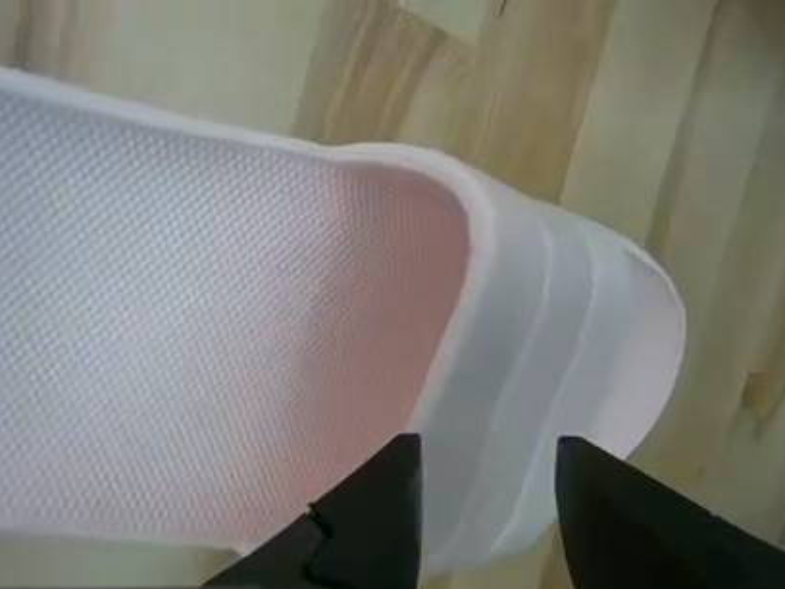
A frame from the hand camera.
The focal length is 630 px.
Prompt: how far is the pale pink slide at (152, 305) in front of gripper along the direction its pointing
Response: Roughly 30 mm

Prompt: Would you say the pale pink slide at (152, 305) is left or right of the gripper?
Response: Left

